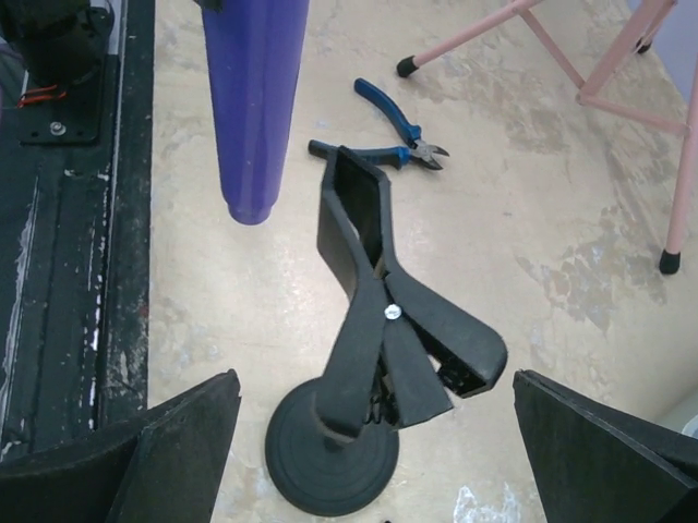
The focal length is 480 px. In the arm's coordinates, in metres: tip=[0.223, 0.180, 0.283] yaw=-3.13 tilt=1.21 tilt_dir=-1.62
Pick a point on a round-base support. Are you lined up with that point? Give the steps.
Round-base support: pixel (332, 476)
Where the gripper would land if lowered straight down: (376, 383)
Gap right in the picture ~ 0.006 m (measured parallel to the ground, though from here the point appears left of the landing spot)
Gap up in the picture ~ -0.012 m
Picture right, in the arm's axes = (cos(yaw), sin(yaw)) = (cos(-3.13), sin(-3.13)) = (-1.000, -0.012)
Picture up, in the arm's axes = (-sin(yaw), cos(yaw)) = (0.012, -1.000)
Move = gap right * picture right + gap up * picture up = 0.006 * (-1.000, -0.012) + (-0.012) * (0.012, -1.000) = (-0.006, 0.012) m
Goal = tip + move = (0.223, 0.180) + (-0.006, 0.012) = (0.217, 0.192) m
Length of the move = sqrt((-0.006)**2 + 0.012**2) = 0.013 m
Lined up (within 0.02 m)? 0.013 < 0.02, so yes
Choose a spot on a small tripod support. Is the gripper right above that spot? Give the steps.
Small tripod support: pixel (376, 394)
Where the gripper would land if lowered straight down: (376, 383)
Gap right in the picture ~ -0.004 m
Gap up in the picture ~ -0.009 m
Picture right, in the arm's axes = (cos(yaw), sin(yaw)) = (cos(-3.13), sin(-3.13)) = (-1.000, -0.012)
Picture up, in the arm's axes = (-sin(yaw), cos(yaw)) = (0.012, -1.000)
Move = gap right * picture right + gap up * picture up = -0.004 * (-1.000, -0.012) + (-0.009) * (0.012, -1.000) = (0.004, 0.009) m
Goal = tip + move = (0.223, 0.180) + (0.004, 0.009) = (0.227, 0.189) m
Length of the move = sqrt(0.004**2 + 0.009**2) = 0.010 m
Lined up (within 0.02 m)? 0.010 < 0.02, so yes
